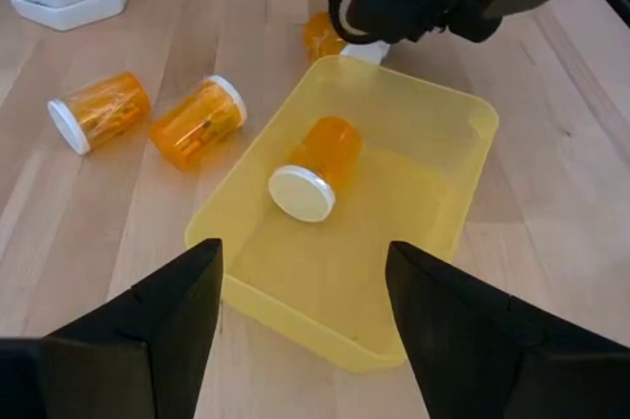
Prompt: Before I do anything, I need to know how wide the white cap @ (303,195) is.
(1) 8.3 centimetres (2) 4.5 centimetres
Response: 2

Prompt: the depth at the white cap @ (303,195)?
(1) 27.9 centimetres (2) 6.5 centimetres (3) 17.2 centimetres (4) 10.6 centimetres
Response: 1

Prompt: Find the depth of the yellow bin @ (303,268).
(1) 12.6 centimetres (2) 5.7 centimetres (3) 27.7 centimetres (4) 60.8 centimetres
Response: 3

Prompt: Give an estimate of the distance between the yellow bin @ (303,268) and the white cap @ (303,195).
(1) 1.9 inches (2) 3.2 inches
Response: 1

